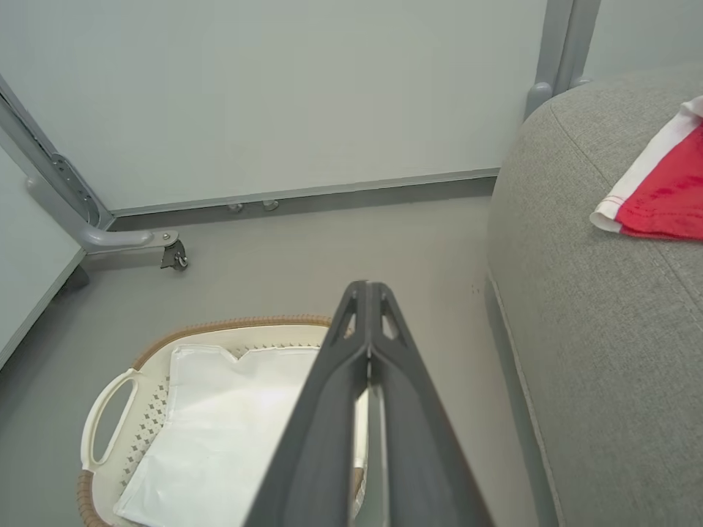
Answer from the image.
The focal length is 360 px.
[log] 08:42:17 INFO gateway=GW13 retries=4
Given the surface at column 469, row 198 and the surface at column 202, row 30, return the one farther from the camera.
That would be the surface at column 469, row 198.
The seat at column 656, row 350 closer than 110mm to the lens?
No
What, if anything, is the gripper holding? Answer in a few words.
It isn't holding anything.
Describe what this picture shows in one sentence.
A dark gray gripper points down over a cream basket with a white cloth in it, on a gray floor beside white panels on wheels and a gray upholstered seat with a red and white cloth on it.
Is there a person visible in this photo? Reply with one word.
No
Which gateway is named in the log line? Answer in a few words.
GW13
Which has more distance from the camera: the surface at column 299, row 288 or the surface at column 551, row 508?
Looks like the surface at column 299, row 288.
